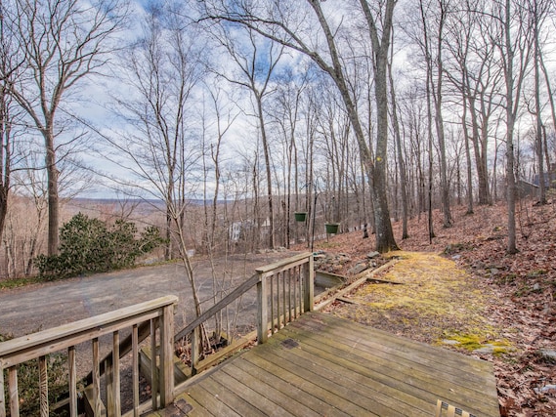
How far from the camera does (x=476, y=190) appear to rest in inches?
744

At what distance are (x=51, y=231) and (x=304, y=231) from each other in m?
14.7

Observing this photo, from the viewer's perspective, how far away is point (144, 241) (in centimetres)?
1046

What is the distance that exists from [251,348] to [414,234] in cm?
961

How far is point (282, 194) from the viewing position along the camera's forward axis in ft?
54.7

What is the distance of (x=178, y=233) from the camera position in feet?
10.5

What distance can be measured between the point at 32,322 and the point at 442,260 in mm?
9324

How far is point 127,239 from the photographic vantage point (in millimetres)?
9966

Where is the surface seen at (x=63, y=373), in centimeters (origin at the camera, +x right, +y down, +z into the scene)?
(-241, 185, 289)

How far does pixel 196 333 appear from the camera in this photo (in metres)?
2.89

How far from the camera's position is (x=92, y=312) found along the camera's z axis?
5.65m

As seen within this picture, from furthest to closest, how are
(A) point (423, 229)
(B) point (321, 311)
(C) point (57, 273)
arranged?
(A) point (423, 229) → (C) point (57, 273) → (B) point (321, 311)

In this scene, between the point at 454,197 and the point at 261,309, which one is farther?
the point at 454,197

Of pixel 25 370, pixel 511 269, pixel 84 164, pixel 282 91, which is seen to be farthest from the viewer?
pixel 282 91

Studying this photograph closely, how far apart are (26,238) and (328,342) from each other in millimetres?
18275

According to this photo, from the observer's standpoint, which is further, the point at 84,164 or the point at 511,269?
the point at 511,269

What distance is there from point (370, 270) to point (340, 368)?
403cm

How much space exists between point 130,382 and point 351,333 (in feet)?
10.8

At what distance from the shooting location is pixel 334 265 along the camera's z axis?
25.0 ft

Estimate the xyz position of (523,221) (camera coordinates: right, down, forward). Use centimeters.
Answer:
(714, 37, 752)

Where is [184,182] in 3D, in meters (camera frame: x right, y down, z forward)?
(-1.34, -0.38, 3.68)

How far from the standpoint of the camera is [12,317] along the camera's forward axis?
5.49 meters

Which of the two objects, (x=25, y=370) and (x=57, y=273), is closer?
(x=25, y=370)
